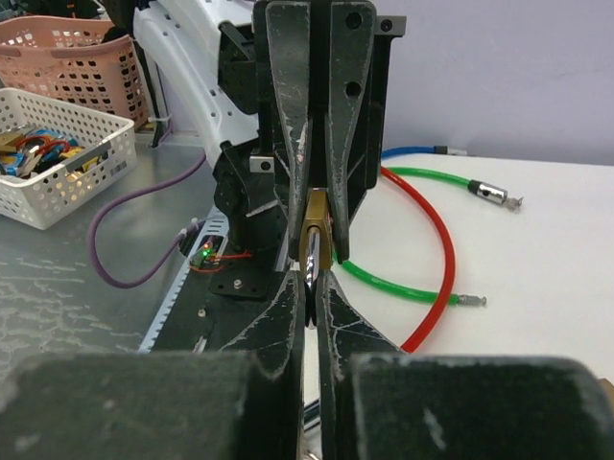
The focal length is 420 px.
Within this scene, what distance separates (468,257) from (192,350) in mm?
356

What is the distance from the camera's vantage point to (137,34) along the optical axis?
0.478 meters

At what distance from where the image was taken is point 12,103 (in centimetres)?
75.2

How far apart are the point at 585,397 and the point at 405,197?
24.50 inches

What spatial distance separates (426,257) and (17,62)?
29.57 inches

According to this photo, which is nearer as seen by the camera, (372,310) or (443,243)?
(372,310)

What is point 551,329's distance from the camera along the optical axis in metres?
0.444

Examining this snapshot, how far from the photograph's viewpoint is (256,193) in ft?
1.474

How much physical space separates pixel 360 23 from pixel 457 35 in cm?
53.7

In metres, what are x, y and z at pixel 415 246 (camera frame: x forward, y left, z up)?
(0.551, -0.146, -0.022)

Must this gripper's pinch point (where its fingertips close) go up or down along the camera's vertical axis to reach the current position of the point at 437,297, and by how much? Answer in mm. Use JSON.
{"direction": "down", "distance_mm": 58}

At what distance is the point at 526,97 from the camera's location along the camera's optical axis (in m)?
0.689

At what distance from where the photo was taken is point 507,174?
685 millimetres

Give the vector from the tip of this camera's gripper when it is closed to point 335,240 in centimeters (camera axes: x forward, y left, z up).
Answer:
(3.0, -1.0, 1.3)

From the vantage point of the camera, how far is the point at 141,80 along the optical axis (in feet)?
2.529

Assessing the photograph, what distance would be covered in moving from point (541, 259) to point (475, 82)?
0.327 meters

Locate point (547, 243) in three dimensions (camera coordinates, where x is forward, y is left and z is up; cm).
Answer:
(55.2, -32.7, -1.9)

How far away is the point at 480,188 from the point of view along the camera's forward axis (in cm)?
62.8

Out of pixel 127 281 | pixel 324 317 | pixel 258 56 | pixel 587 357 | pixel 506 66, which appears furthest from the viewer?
pixel 506 66

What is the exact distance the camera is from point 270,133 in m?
0.246

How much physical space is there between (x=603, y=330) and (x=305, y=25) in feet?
1.503

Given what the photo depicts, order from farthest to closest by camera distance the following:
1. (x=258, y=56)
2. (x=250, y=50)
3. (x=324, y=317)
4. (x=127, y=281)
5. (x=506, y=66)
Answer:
(x=506, y=66) > (x=127, y=281) > (x=250, y=50) > (x=258, y=56) > (x=324, y=317)

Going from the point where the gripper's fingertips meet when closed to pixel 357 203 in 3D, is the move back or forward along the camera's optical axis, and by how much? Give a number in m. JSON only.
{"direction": "forward", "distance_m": 0.080}

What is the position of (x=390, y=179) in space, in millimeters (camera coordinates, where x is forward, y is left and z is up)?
(661, -135, 81)

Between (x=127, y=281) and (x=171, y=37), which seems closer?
(x=171, y=37)

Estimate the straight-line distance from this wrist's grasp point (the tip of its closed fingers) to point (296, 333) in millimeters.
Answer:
61

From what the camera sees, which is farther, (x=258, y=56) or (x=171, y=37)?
(x=171, y=37)
